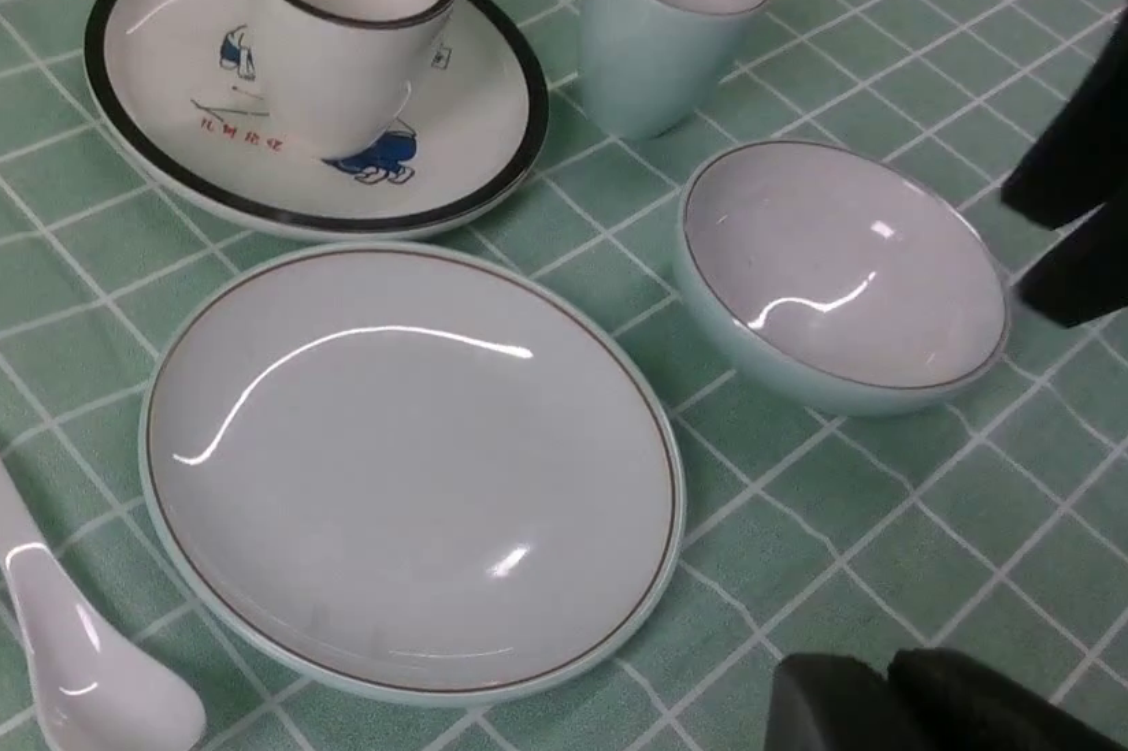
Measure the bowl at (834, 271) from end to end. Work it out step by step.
True size ≈ 12.7 cm
Edge pixels: (681, 215), (1001, 351)
Apparent size = √((1001 - 681)² + (351 - 215)²) = 348 px
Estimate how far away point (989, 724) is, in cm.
9.8
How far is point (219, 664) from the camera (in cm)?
37.3
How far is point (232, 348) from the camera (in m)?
0.426
